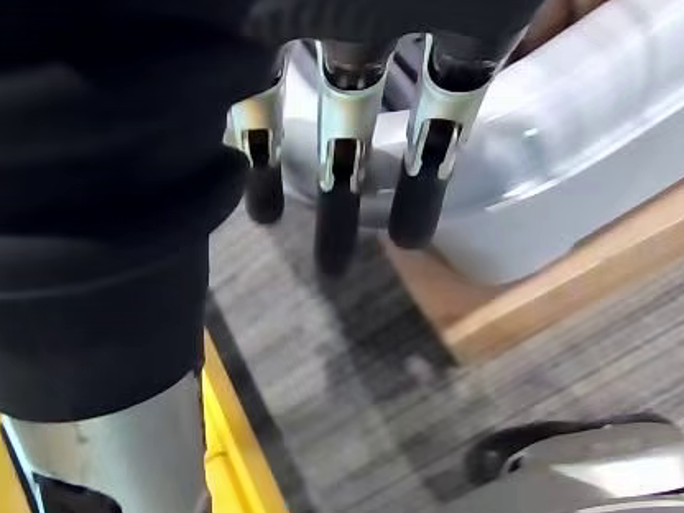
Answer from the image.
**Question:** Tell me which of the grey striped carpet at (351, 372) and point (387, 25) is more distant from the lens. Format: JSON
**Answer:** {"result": "grey striped carpet at (351, 372)"}

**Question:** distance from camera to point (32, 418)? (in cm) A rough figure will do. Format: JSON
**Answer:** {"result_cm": 7}

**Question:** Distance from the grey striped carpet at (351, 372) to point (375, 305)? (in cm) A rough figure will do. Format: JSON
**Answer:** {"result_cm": 9}

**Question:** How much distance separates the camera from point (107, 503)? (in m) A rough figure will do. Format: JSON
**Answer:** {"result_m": 0.09}

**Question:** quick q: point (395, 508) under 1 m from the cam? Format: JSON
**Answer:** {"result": true}

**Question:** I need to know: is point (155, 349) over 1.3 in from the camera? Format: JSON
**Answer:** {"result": true}

